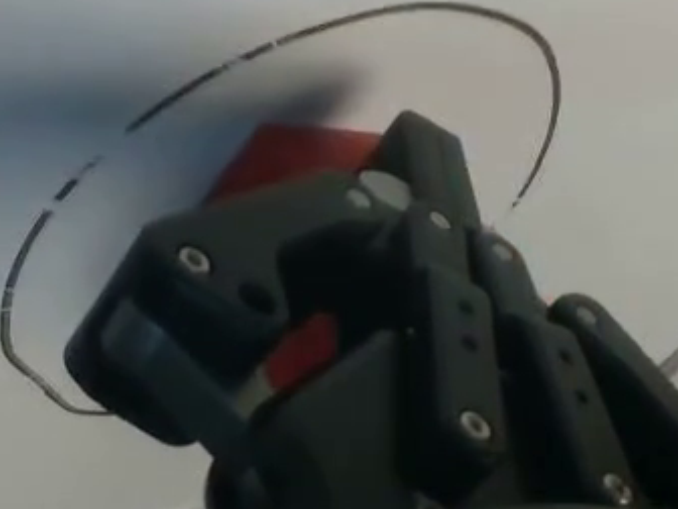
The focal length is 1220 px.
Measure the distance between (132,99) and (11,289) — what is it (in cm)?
5.9

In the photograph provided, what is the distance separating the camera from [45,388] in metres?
0.306

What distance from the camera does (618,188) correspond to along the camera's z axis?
35.8cm

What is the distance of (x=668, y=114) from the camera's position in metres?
0.332

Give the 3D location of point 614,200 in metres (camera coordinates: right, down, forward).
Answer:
(0.079, -0.015, 0.364)

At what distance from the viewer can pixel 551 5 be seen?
263 millimetres

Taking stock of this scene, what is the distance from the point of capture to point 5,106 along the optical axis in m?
0.213

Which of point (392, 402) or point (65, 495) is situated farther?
point (65, 495)

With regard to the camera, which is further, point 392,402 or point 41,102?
point 41,102

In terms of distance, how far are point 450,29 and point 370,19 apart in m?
0.022

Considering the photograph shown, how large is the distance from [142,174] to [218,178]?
0.021 metres

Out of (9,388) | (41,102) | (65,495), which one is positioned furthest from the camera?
(65,495)

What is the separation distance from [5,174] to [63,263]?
0.037 metres

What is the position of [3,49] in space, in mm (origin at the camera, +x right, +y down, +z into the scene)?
(-56, -34, 204)

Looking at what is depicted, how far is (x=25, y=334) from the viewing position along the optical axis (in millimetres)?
279

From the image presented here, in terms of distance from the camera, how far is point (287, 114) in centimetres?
25.1

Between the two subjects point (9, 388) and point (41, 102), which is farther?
point (9, 388)

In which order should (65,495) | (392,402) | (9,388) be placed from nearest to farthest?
(392,402) → (9,388) → (65,495)

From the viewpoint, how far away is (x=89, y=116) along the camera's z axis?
226 millimetres

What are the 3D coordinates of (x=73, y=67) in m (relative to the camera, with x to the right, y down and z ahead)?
(-0.046, -0.033, 0.215)

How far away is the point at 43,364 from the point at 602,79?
0.492ft

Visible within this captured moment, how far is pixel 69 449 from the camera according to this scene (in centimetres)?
34.3
